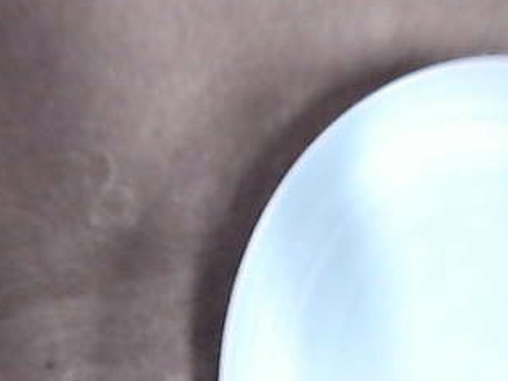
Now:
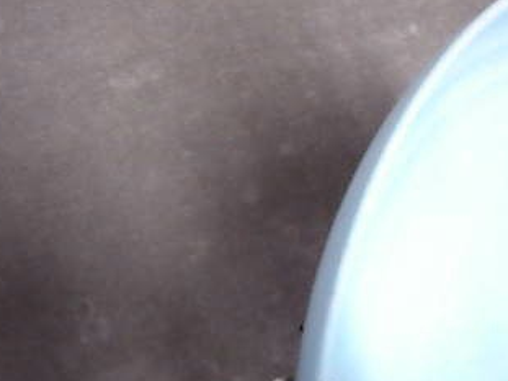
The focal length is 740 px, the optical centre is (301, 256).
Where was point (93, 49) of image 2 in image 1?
out of view
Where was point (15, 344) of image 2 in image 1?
out of view
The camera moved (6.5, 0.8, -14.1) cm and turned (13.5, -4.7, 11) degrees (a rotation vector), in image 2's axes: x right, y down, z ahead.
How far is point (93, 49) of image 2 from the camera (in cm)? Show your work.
Same point in image 1: out of view, so can't triangulate
Depth by eye ≈ 41.8 cm
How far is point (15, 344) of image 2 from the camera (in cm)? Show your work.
Same point in image 1: out of view, so can't triangulate
Depth by eye ≈ 33.8 cm
